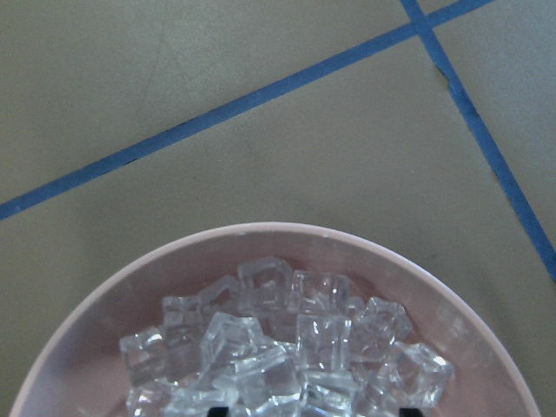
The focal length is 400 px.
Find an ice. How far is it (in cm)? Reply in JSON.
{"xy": [323, 334], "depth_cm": 18.7}
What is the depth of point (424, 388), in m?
0.186
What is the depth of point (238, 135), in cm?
26.2
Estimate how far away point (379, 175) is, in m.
0.255
